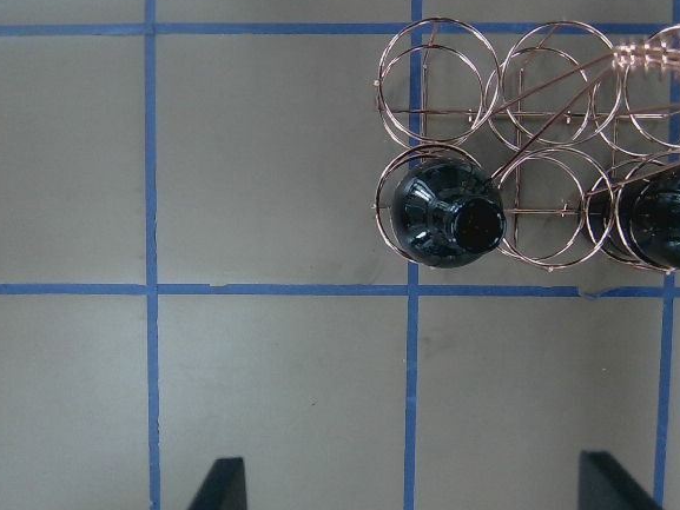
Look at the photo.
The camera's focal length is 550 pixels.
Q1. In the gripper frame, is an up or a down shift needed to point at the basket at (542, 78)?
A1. Up.

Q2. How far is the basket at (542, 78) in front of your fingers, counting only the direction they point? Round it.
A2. 36 cm.

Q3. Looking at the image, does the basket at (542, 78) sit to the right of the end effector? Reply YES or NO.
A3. YES.

